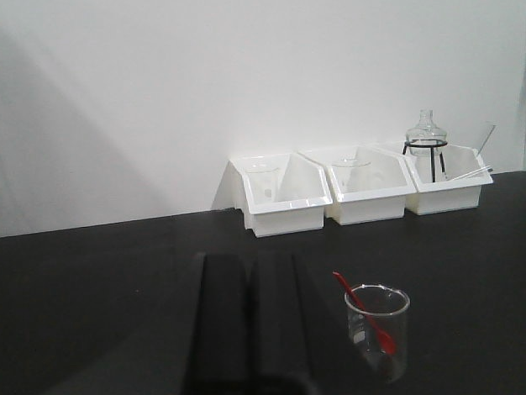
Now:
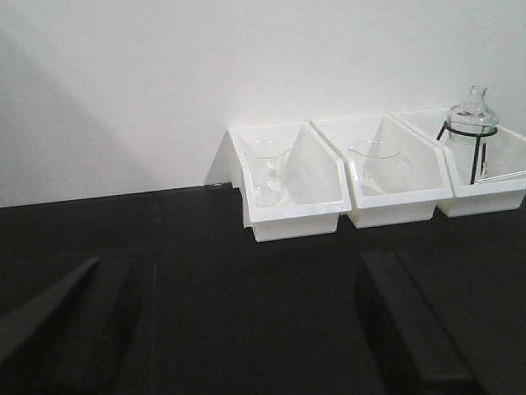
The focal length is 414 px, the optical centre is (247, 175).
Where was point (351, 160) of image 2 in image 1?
[330, 167]
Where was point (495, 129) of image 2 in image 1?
[445, 142]
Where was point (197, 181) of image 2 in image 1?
[204, 206]
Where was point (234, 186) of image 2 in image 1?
[236, 207]
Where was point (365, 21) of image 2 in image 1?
[333, 71]
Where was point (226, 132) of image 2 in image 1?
[228, 162]
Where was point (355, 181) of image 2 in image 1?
[334, 181]
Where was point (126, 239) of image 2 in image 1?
[147, 242]
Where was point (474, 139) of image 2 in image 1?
[429, 149]
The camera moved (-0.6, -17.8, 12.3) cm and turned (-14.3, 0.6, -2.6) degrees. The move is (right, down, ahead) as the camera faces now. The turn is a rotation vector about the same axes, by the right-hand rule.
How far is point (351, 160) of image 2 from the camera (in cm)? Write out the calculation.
Match in image 1: (330, 167)
Lens distortion: small
Corrected for the turn = (330, 167) rotated by (14.3, -0.6, 2.6) degrees = (331, 65)
Parallax in y = 65 - 160 = -95 px
Pixels from centre = 65 - 175 = -110 px
Depth = (focal length * move down - pixels from centre * move ahead) / parallax = (414 * (-17.8) - (-110) * 12.3) / (-95) = (-7369.2 - (-1353)) / (-95) = -6016.2 / (-95) = 63.3 cm
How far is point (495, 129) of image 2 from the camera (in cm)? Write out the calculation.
Match in image 1: (445, 142)
Lens distortion: small
Corrected for the turn = (445, 142) rotated by (14.3, -0.6, 2.6) degrees = (453, 44)
Parallax in y = 44 - 129 = -85 px
Pixels from centre = 44 - 175 = -131 px
Depth = (focal length * move down - pixels from centre * move ahead) / parallax = (414 * (-17.8) - (-131) * 12.3) / (-85) = (-7369.2 - (-1611.3)) / (-85) = -5757.9 / (-85) = 67.7 cm
